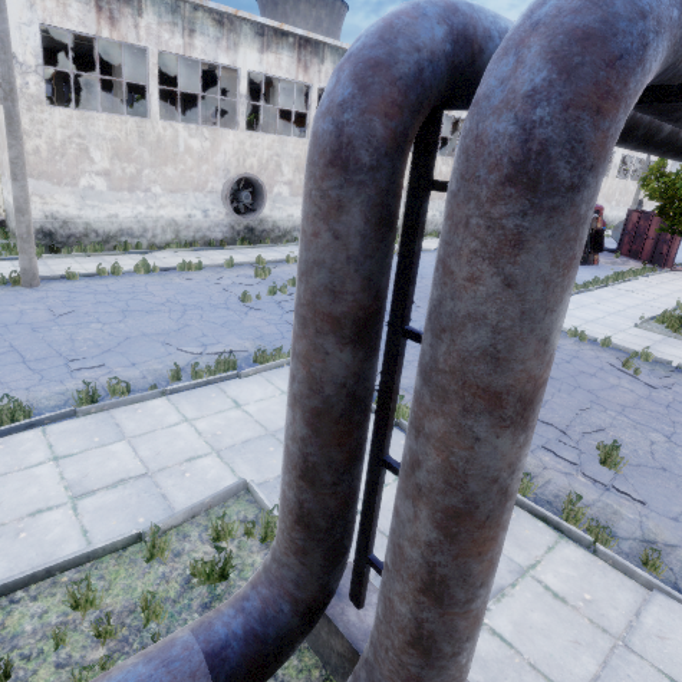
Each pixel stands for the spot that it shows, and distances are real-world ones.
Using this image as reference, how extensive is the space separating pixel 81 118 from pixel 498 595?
19.4 metres

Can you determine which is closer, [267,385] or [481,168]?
[481,168]

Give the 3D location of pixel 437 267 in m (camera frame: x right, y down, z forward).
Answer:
(0.42, -0.33, 2.06)

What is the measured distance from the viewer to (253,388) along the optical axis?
9.13 metres

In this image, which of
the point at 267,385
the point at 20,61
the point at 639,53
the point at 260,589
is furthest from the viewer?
the point at 20,61

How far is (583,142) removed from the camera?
1.64 metres

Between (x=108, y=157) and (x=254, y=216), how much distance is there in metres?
6.85

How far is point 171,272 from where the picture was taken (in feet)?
54.5

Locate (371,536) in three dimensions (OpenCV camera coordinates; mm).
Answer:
(240, 1632, 4009)

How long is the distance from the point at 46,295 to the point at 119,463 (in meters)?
8.83

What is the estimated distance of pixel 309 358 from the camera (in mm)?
2817

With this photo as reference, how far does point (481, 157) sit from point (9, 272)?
1731cm

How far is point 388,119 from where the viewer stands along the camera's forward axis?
2326mm

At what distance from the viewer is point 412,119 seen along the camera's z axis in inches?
95.1

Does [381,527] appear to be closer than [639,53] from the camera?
No

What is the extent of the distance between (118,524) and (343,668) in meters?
3.13

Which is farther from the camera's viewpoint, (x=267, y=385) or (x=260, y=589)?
(x=267, y=385)

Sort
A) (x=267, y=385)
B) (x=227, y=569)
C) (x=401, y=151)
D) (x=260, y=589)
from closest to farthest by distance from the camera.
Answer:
(x=401, y=151), (x=260, y=589), (x=227, y=569), (x=267, y=385)

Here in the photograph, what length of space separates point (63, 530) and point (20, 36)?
17.1 meters

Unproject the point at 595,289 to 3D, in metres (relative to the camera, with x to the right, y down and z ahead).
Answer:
(11.26, -2.37, 21.01)

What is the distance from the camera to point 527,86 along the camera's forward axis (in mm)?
1641

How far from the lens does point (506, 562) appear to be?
19.1ft

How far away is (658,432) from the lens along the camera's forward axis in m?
9.35
